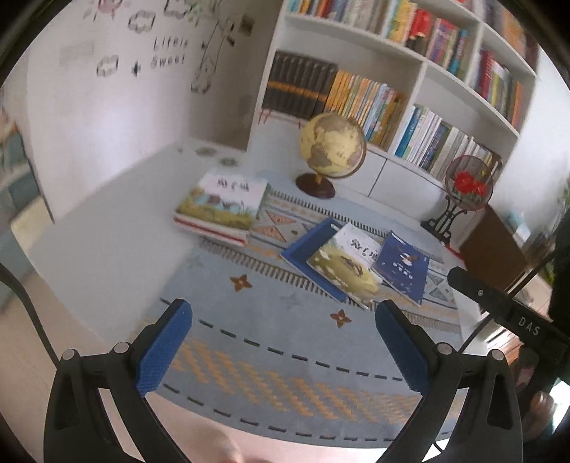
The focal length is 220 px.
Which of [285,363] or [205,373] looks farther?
[285,363]

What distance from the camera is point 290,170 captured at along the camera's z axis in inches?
31.48

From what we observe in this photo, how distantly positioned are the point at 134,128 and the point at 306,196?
153.1 centimetres

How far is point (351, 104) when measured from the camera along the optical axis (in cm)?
66.1

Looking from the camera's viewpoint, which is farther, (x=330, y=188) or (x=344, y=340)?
(x=330, y=188)

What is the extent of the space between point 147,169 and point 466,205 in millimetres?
1136

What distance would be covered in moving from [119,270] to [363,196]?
800 millimetres

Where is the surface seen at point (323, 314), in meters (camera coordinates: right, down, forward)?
(0.073, 0.155, 0.387)

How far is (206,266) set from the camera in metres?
0.403

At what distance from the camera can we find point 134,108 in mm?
1178

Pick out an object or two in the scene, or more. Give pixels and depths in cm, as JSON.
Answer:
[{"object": "dark blue book", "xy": [405, 266], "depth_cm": 54.1}, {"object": "back wall", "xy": [410, 87], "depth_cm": 54.8}, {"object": "pale table", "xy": [116, 220], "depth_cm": 41.6}, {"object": "black stand", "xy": [442, 224], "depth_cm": 71.6}, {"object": "patterned blue mat", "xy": [269, 321], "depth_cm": 35.1}, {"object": "blue-edged book", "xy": [305, 245], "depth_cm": 50.9}]

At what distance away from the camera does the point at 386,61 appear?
2.040 ft

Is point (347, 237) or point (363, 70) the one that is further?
point (363, 70)

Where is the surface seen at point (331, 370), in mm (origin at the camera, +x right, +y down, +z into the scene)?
(78, 226, 305)

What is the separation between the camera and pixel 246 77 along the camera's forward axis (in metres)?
2.524

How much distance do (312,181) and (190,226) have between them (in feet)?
1.451

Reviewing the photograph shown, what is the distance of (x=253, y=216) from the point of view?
0.468m

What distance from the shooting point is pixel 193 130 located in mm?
2092
